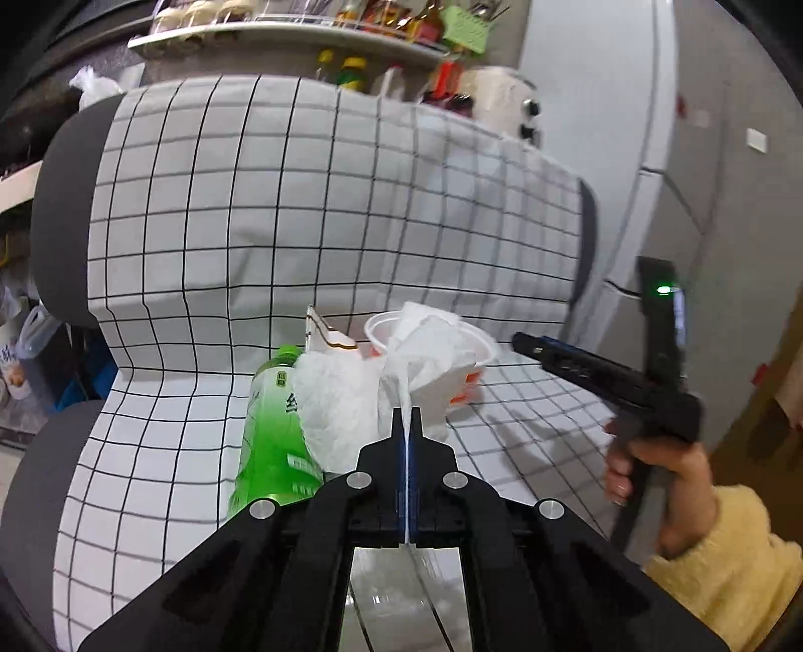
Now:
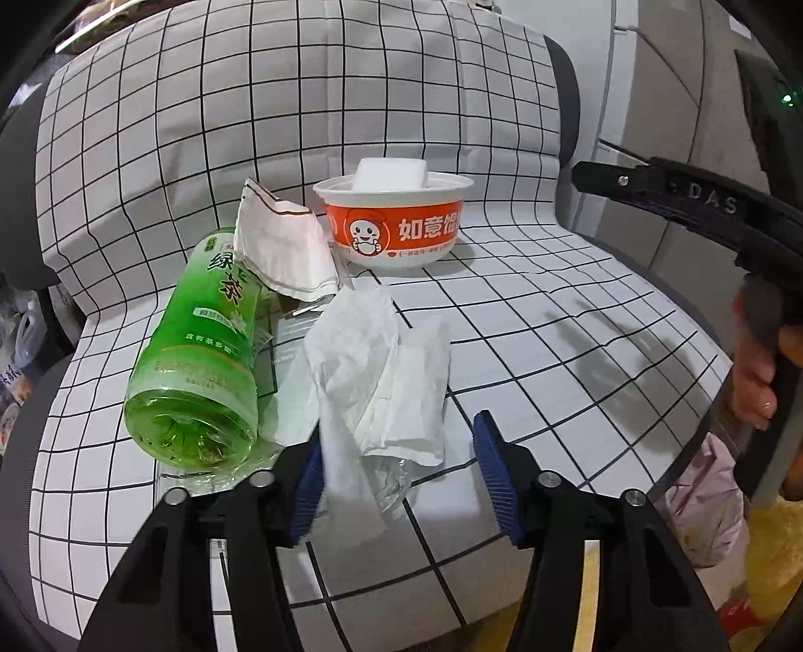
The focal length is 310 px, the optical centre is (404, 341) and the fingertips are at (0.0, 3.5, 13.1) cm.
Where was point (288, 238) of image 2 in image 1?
[340, 377]
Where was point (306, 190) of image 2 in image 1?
[353, 320]
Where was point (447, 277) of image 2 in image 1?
[462, 424]
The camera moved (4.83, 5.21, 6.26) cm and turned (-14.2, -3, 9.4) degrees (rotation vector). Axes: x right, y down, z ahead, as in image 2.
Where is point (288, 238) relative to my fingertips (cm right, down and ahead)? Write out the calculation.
In image 1: (340, 377)
Lens distortion: too large to triangulate
Depth ≈ 23.0 cm
Right of the camera ≈ -9.4 cm
Down from the camera ≈ -8.4 cm
Offset = (right, down, depth) − fingertips = (-9.4, -8.4, 23.0) − (0.0, 3.5, 13.1) = (-9.4, -11.9, 9.9) cm
Is that point where the fingertips would close? no
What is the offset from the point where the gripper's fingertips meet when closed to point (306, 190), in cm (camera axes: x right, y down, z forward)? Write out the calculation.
In image 1: (353, 320)
Lens distortion: too large to triangulate
Depth ≈ 27.8 cm
Right of the camera ≈ -10.0 cm
Down from the camera ≈ -15.5 cm
Offset = (right, down, depth) − fingertips = (-10.0, -15.5, 27.8) − (0.0, 3.5, 13.1) = (-10.0, -19.0, 14.7) cm
Is that point where the fingertips would close? no
